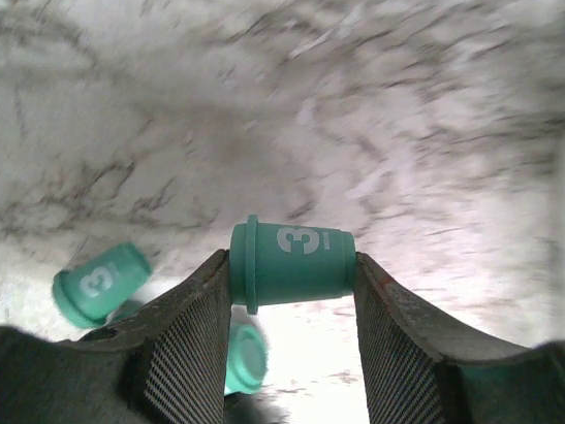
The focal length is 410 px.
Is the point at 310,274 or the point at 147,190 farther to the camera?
the point at 147,190

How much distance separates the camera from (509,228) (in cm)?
21.4

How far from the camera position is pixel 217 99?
8.86 inches

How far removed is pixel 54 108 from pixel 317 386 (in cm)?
21.7

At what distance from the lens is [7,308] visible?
0.791ft

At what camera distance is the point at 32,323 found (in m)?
0.240

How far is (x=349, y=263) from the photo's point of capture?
5.80 inches

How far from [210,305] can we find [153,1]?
0.194 meters

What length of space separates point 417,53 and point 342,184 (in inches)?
3.21

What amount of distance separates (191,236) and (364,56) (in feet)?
0.452

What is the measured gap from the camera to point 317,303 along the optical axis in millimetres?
225

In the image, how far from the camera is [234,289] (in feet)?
0.445

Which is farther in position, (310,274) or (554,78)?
(554,78)

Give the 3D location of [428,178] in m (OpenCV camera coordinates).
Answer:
(0.080, -0.018, 0.217)

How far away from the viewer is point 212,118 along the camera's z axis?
22.6cm

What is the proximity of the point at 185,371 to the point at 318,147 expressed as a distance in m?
0.160

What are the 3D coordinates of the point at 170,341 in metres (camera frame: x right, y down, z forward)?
(-0.021, 0.024, 0.075)

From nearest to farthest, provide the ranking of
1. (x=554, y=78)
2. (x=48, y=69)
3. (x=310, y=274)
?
1. (x=310, y=274)
2. (x=554, y=78)
3. (x=48, y=69)

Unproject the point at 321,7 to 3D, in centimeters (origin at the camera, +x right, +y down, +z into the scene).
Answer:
(2.1, -11.1, 21.8)

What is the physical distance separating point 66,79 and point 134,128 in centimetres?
4.8

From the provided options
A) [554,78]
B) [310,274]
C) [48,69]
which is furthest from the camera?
[48,69]

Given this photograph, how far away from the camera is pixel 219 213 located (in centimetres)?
22.8
